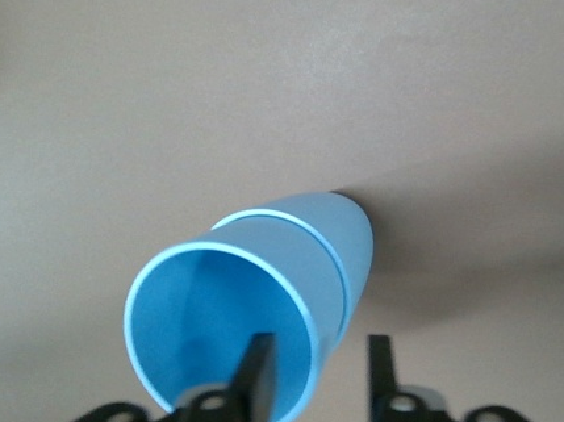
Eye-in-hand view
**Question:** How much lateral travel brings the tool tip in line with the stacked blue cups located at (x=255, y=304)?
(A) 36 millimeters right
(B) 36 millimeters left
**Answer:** B

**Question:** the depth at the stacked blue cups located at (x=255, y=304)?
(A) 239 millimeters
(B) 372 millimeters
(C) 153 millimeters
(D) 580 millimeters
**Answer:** A

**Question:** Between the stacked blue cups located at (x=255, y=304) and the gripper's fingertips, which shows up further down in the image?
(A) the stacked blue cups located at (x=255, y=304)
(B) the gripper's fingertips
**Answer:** B

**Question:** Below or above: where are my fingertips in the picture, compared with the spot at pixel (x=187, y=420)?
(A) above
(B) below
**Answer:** A

